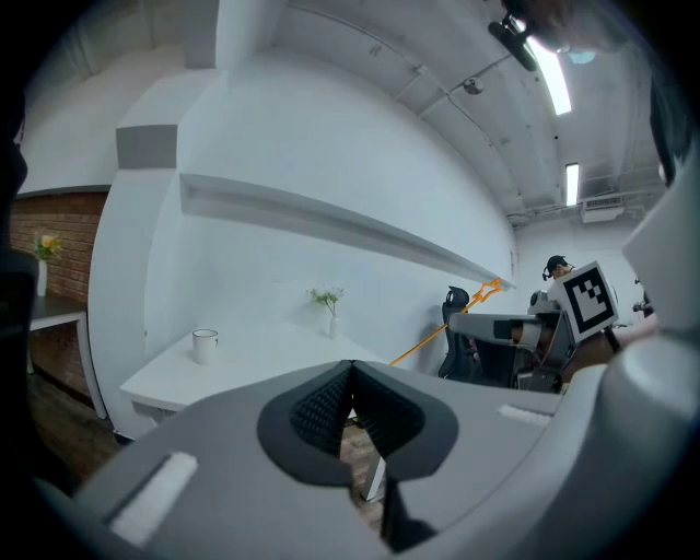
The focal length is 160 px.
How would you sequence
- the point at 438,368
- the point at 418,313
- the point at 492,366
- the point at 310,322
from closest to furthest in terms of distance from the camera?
the point at 492,366 → the point at 310,322 → the point at 418,313 → the point at 438,368

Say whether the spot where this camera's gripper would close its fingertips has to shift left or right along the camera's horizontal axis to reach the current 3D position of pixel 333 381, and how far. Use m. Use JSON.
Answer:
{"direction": "left", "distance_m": 0.018}

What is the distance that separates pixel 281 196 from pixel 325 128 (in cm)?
57.4

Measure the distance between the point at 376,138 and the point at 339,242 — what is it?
2.967 ft

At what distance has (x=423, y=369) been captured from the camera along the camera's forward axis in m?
1.404

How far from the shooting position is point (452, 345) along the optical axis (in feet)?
3.682

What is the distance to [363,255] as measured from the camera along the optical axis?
1117 millimetres

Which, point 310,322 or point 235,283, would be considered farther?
point 310,322

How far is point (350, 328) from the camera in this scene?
1.051m

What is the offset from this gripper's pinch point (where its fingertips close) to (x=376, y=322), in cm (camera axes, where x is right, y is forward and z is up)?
(18.4, 104.1, -25.1)

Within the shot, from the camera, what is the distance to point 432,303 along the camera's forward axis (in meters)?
1.466

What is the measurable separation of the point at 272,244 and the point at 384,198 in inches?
30.05

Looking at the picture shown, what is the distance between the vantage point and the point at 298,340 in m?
0.785

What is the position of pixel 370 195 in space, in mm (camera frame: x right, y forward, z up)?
(128, 969, 535)

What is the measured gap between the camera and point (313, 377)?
8.5 centimetres

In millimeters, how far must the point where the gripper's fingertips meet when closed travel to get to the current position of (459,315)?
138

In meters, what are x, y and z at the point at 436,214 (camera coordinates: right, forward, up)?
(0.785, 1.334, 0.587)

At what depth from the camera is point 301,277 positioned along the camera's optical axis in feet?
3.011

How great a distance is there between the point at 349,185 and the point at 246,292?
0.836 meters

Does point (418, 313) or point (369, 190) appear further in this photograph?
point (418, 313)

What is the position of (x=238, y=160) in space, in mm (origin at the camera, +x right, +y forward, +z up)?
(-545, 613, 588)

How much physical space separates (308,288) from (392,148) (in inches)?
50.47

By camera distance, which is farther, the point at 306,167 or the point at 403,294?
the point at 403,294

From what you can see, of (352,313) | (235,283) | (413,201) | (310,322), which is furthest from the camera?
(413,201)

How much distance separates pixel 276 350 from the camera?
61.6cm

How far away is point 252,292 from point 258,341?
0.873ft

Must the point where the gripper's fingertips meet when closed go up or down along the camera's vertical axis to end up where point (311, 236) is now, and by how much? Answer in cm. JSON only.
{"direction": "up", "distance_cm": 31.0}
